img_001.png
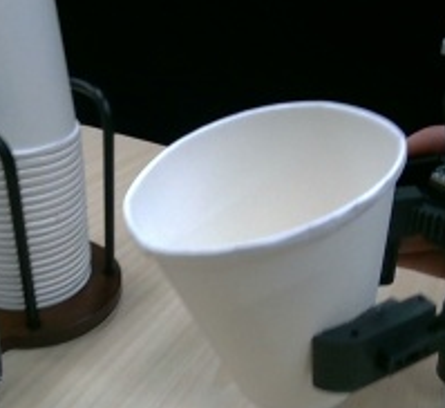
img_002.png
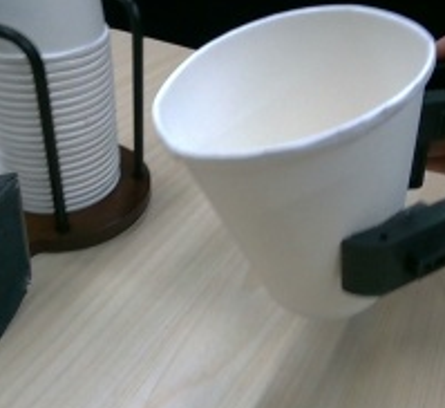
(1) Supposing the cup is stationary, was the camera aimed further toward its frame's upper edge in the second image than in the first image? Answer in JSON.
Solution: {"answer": "no"}
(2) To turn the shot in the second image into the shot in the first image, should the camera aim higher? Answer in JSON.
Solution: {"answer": "yes"}
